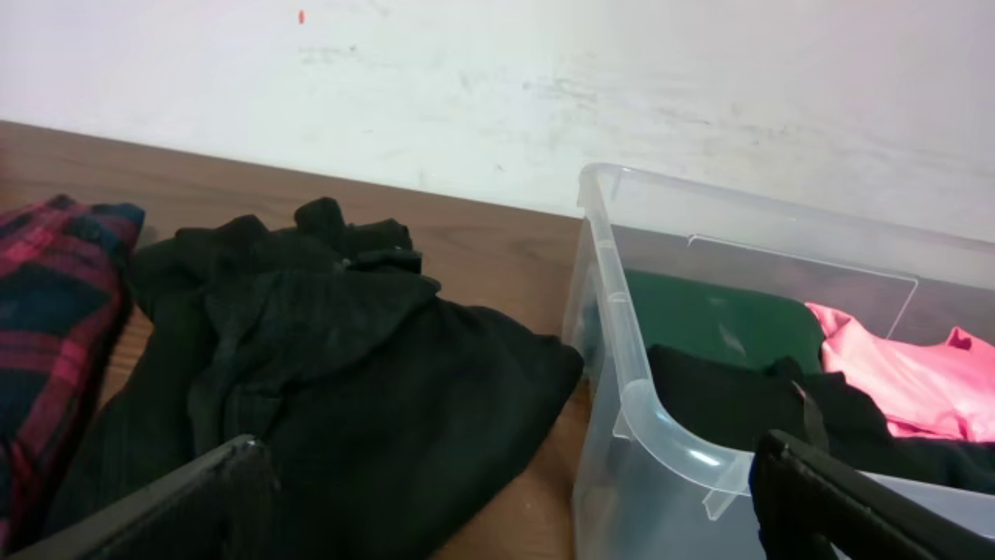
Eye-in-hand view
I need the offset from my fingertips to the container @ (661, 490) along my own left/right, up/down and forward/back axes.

58 mm right, then 73 mm down, then 57 mm forward

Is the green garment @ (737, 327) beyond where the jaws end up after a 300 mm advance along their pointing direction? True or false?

false

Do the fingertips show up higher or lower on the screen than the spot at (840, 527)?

higher

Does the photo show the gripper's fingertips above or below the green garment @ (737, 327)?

below

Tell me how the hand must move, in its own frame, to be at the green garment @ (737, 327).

159 mm right, then 104 mm down, then 219 mm forward

